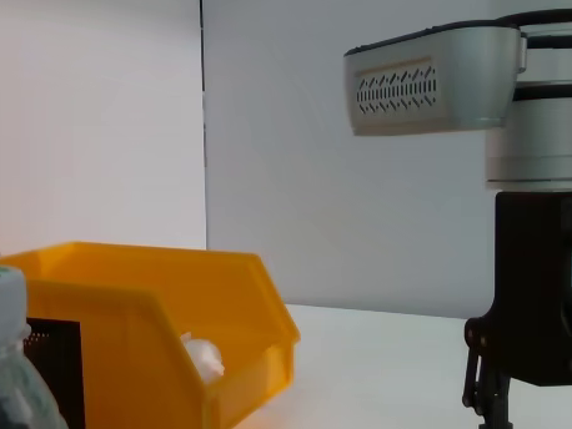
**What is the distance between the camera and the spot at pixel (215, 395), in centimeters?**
44.9

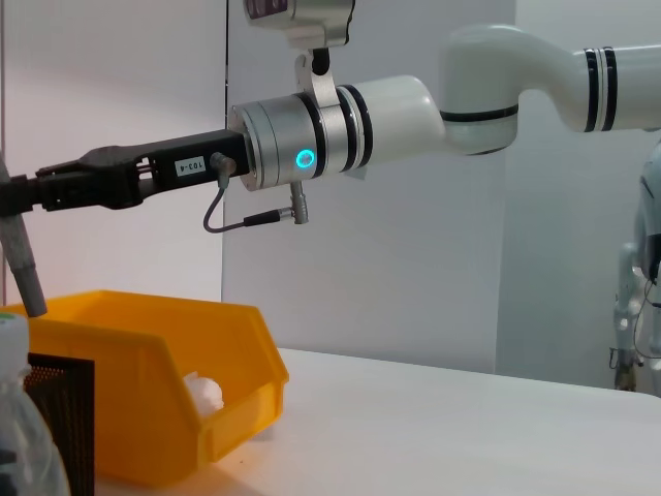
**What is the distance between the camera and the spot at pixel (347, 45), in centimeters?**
86.1

